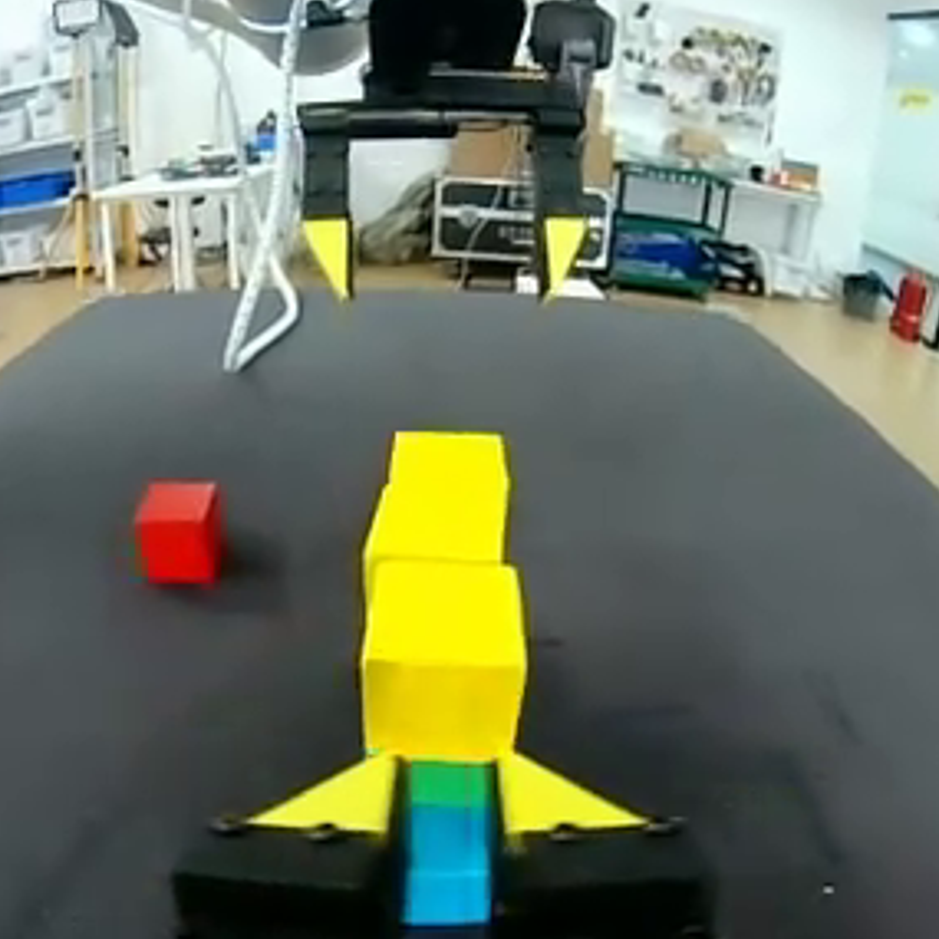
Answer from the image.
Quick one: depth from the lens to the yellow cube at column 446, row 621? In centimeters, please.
About 12.5 cm.
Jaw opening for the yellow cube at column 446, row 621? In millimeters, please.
About 28 mm.
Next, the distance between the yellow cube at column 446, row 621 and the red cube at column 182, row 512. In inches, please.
About 7.0 in.
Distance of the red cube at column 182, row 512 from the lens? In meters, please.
About 0.263 m.
